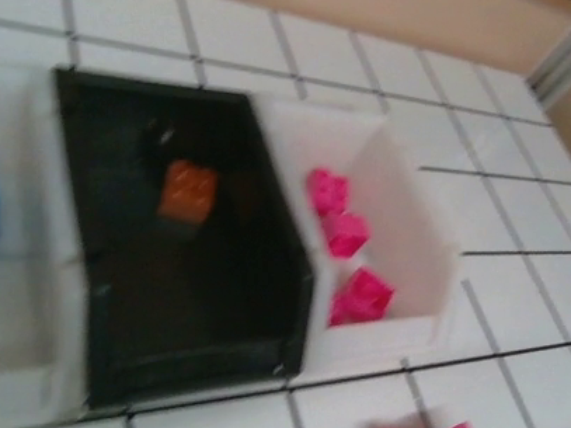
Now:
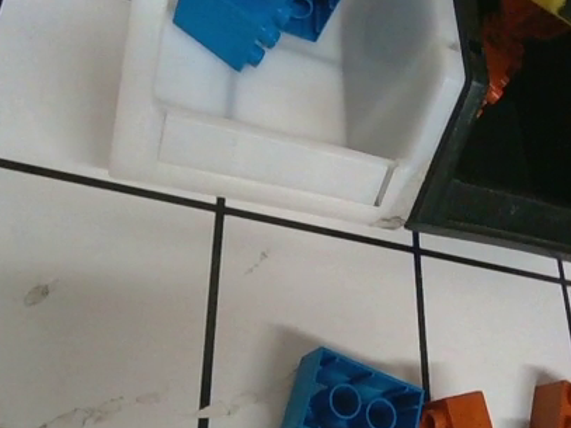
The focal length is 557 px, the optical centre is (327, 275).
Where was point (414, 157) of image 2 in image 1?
[66, 360]
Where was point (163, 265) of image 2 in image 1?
out of view
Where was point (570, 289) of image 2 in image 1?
[296, 393]
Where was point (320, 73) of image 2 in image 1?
[5, 273]
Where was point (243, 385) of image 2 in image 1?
out of view
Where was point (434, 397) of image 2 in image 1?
out of view
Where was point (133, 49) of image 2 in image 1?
out of view
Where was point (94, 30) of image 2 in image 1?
out of view
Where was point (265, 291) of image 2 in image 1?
out of view
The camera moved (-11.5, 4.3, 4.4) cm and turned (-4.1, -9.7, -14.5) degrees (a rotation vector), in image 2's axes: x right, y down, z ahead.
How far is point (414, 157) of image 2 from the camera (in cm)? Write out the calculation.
In image 1: (66, 360)
Lens distortion: small
With the camera's turn undone = (66, 360) rotated by (4.1, 9.7, 14.5) degrees = (167, 264)
Shift in x = 167 - 414 = -247 px
Pixels from centre = 167 - 327 = -160 px
Depth = (focal length * move right - pixels from centre * move ahead) / shift = (557 * (-11.5) - (-160) * 4.4) / (-247) = (-6405.5 - (-704)) / (-247) = -5701.5 / (-247) = 23.1 cm
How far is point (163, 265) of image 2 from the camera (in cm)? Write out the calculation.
In image 1: out of view, so can't triangulate
Depth by eye: about 21.8 cm
